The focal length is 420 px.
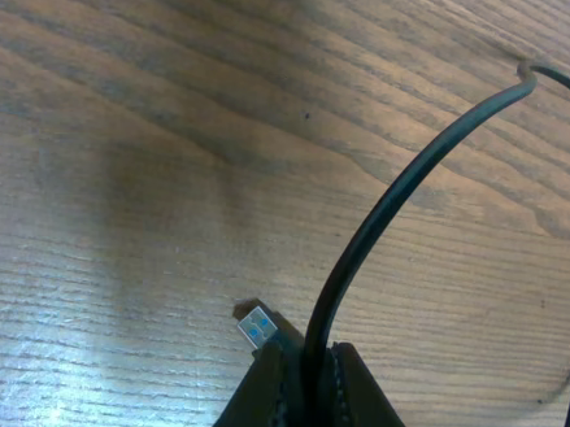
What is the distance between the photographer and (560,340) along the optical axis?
21.6 cm

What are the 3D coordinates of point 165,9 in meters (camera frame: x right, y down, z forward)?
(-0.043, -0.074, 0.158)

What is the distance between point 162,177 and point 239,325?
0.207 feet

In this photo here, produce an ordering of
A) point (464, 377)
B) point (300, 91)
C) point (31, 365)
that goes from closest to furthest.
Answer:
1. point (31, 365)
2. point (300, 91)
3. point (464, 377)

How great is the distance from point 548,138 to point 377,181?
0.350 feet

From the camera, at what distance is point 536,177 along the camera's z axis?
0.211 m

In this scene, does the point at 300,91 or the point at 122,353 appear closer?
the point at 122,353

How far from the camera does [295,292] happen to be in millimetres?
172

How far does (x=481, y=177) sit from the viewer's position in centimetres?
20.0

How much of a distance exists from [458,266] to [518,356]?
2.43 inches

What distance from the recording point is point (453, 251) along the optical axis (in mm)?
195

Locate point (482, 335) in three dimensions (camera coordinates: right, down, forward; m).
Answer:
(0.097, 0.060, 0.200)

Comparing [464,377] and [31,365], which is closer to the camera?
[31,365]

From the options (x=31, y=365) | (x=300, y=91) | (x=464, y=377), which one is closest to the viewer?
(x=31, y=365)

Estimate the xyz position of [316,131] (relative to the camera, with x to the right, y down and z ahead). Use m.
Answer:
(0.013, -0.034, 0.175)

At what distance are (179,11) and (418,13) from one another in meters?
0.106

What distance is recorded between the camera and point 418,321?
0.189 m

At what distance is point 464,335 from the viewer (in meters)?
0.197

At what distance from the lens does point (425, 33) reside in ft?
0.627

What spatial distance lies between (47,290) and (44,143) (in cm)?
4.9

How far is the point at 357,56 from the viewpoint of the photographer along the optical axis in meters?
0.181

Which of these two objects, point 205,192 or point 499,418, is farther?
point 499,418

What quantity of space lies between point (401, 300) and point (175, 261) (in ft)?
0.326
